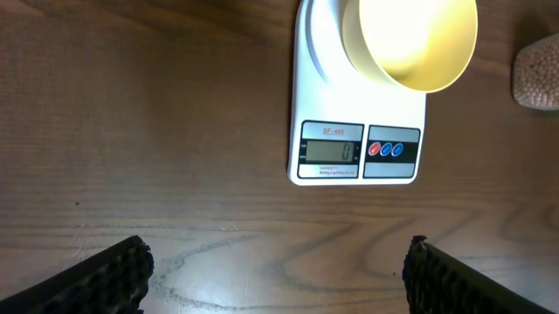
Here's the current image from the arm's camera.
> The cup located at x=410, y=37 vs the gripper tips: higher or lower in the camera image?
higher
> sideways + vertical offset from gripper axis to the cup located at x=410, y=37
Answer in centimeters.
12.4 right; 5.6 up
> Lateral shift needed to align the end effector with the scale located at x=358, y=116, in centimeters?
7.5 right
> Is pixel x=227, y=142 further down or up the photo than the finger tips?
up
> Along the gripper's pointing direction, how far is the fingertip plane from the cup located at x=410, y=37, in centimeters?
22.3
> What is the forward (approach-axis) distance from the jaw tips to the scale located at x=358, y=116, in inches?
7.7
